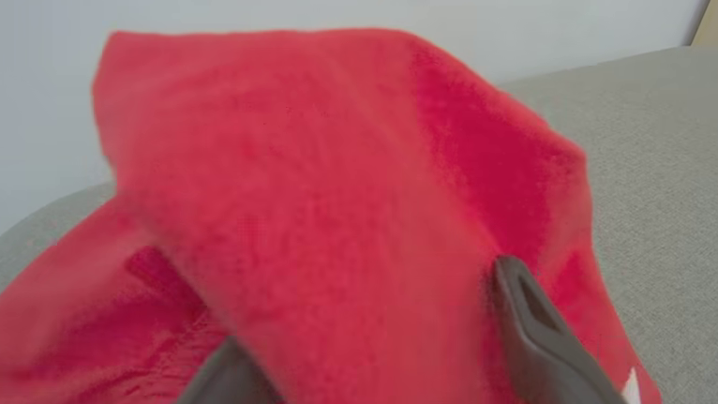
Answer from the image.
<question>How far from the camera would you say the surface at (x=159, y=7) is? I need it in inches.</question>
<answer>17.1</answer>
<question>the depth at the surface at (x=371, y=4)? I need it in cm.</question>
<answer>51.2</answer>
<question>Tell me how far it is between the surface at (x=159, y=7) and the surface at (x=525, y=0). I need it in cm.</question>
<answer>42.5</answer>
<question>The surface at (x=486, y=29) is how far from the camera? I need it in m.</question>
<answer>0.590</answer>
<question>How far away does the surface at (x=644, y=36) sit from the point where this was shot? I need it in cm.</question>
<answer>73.4</answer>
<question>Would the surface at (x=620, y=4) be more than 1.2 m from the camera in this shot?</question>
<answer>no</answer>
